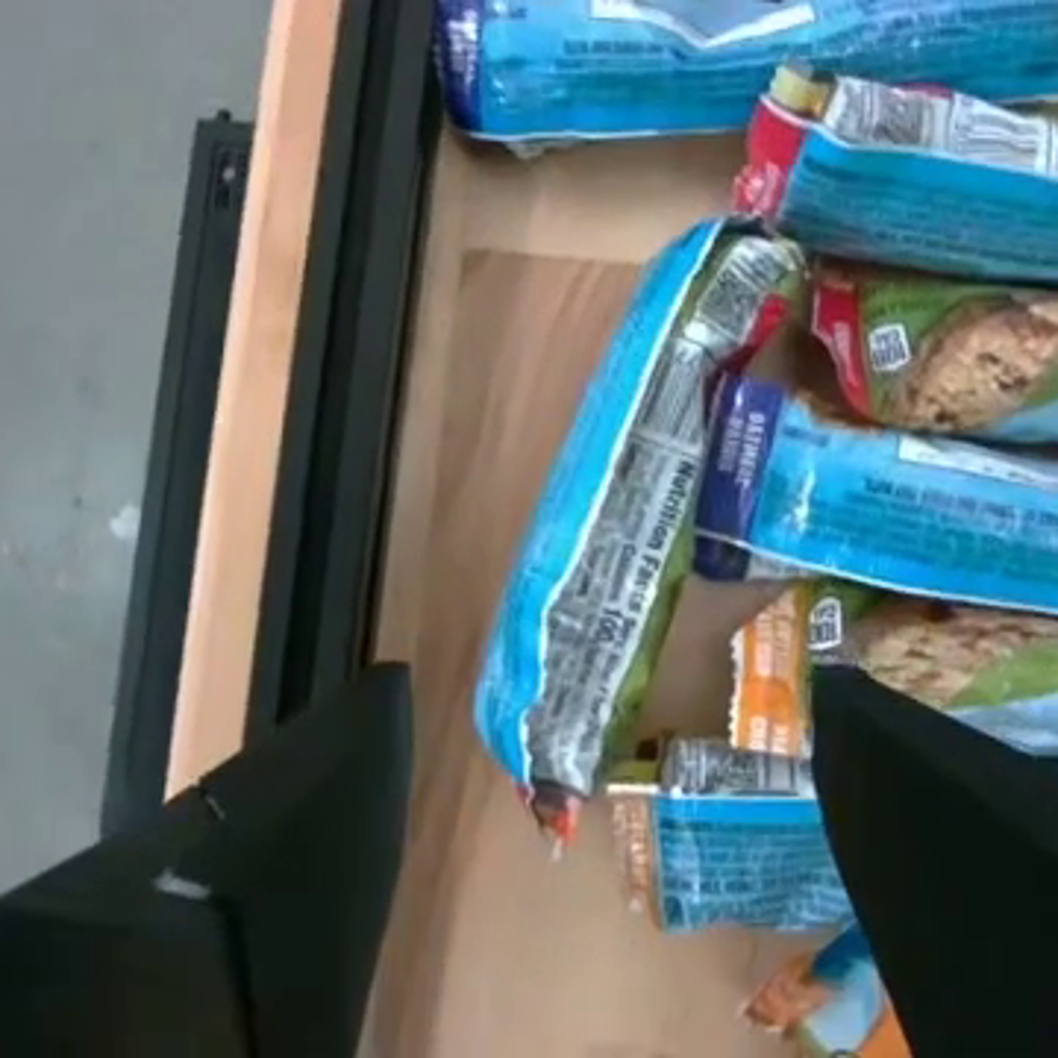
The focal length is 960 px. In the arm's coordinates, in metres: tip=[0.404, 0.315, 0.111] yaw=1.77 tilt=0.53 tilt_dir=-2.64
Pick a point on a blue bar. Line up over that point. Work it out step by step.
Blue bar: pixel (615, 559)
Going straight down, the gripper lands at: (647, 695)
Error right in the image: about -0.004 m
Error up in the image: about 0.024 m
Image right, in the arm's axes = (cos(yaw), sin(yaw)) = (cos(1.77), sin(1.77)) = (-0.198, 0.980)
Image up, in the arm's axes = (-sin(yaw), cos(yaw)) = (-0.980, -0.198)
Move = error right * image right + error up * image up = -0.004 * (-0.198, 0.980) + 0.024 * (-0.980, -0.198) = (-0.023, -0.009) m
Goal = tip + move = (0.404, 0.315) + (-0.023, -0.009) = (0.381, 0.306) m
Distance to move = sqrt((-0.023)^2 + (-0.009)^2) = 0.025 m
Lined up before the move (within 0.02 m)? 0.025 >= 0.02, so no
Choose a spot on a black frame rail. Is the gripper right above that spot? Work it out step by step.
Black frame rail: pixel (327, 380)
Going straight down, the gripper lands at: (647, 695)
Error right in the image: about -0.063 m
Error up in the image: about 0.064 m
Image right, in the arm's axes = (cos(yaw), sin(yaw)) = (cos(1.77), sin(1.77)) = (-0.198, 0.980)
Image up, in the arm's axes = (-sin(yaw), cos(yaw)) = (-0.980, -0.198)
Move = error right * image right + error up * image up = -0.063 * (-0.198, 0.980) + 0.064 * (-0.980, -0.198) = (-0.050, -0.074) m
Goal = tip + move = (0.404, 0.315) + (-0.050, -0.074) = (0.354, 0.241) m
Distance to move = sqrt((-0.050)^2 + (-0.074)^2) = 0.089 m
Lined up (within 0.02 m)? 0.089 >= 0.02, so no
